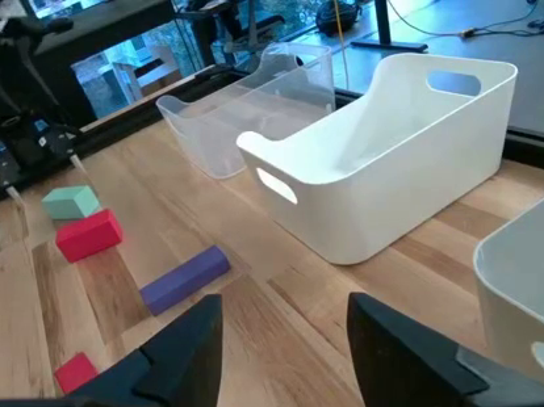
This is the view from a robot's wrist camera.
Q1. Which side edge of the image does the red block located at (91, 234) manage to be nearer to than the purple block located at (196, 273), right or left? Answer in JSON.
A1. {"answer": "left"}

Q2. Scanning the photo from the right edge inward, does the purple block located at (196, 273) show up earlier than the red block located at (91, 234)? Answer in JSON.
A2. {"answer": "yes"}

